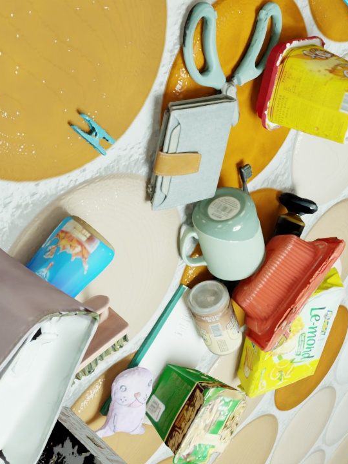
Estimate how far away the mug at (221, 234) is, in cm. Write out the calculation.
Edge pixels: (224, 187), (224, 280)
Physical span ~ 12.3 cm
Apparent span = 280 - 187 = 93 px
Focal length ~ 590 px
Depth = focal length * physical span / apparent span = 590 * 12.3 / 93 = 78.0 cm
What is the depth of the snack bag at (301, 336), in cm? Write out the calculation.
Edge pixels: (238, 378), (343, 293)
Physical span ~ 23.5 cm
Apparent span = sqrt((343 - 238)**2 + (378 - 293)**2) = 135 px
Depth = focal length * physical span / apparent span = 590 * 23.5 / 135 = 102.7 cm
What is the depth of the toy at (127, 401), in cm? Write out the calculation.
Edge pixels: (136, 366), (112, 434)
Physical span ~ 9.6 cm
Apparent span = sqrt((136 - 112)**2 + (434 - 366)**2) = 72 px
Depth = focal length * physical span / apparent span = 590 * 9.6 / 72 = 78.7 cm
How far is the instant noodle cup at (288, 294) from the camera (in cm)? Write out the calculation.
Edge pixels: (335, 237), (257, 346)
Physical span ~ 19.0 cm
Apparent span = sqrt((335 - 257)**2 + (346 - 237)**2) = 134 px
Depth = focal length * physical span / apparent span = 590 * 19.0 / 134 = 83.7 cm
